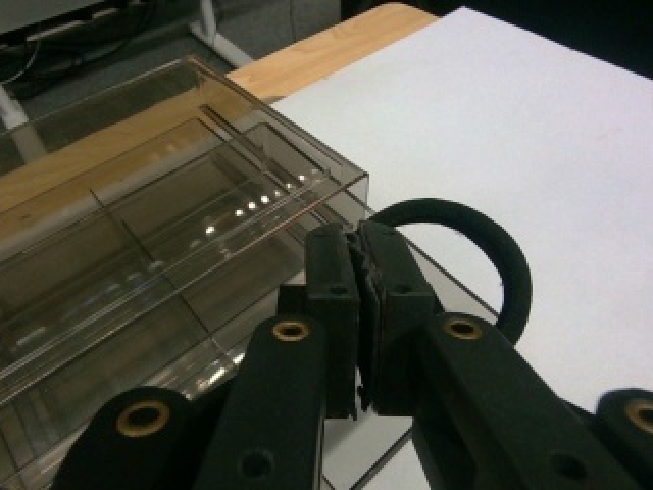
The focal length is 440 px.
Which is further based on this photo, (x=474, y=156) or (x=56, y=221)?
(x=474, y=156)

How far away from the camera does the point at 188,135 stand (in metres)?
0.253

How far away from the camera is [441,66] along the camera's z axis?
0.406 m

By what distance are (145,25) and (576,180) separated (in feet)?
6.357

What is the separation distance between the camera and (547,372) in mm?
229

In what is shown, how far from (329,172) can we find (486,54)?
0.325 m

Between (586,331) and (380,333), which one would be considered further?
(586,331)

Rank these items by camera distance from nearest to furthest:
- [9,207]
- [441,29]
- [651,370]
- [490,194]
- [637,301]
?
[9,207] → [651,370] → [637,301] → [490,194] → [441,29]

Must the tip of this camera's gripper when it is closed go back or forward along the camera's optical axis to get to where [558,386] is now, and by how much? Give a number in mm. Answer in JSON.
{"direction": "forward", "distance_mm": 111}

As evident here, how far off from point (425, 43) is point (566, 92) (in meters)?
0.136

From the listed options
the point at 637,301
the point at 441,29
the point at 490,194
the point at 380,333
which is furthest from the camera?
the point at 441,29

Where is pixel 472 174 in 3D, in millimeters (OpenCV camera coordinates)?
(103, -50, 318)

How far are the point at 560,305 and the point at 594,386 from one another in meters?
0.047

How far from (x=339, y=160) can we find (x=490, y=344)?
117 mm

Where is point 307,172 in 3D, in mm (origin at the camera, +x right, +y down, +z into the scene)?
(-8, -30, 185)

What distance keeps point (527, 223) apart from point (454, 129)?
0.101m

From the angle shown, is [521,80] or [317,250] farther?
[521,80]

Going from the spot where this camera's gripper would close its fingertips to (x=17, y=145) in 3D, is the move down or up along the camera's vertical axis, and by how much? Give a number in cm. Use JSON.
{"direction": "up", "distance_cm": 5.2}

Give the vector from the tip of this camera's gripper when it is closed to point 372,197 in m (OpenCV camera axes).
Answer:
(0.026, -0.039, 0.193)

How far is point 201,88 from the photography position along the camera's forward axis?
0.232 m

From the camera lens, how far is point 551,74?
39.7 centimetres

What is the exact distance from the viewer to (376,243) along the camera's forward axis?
91 millimetres

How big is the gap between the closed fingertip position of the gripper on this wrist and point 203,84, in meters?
0.164

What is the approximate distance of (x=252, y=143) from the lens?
0.715 ft

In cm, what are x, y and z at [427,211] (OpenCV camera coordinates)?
(2.2, -0.7, 9.7)

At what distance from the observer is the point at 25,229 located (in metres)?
0.219

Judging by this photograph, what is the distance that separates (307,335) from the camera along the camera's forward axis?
2.77 inches
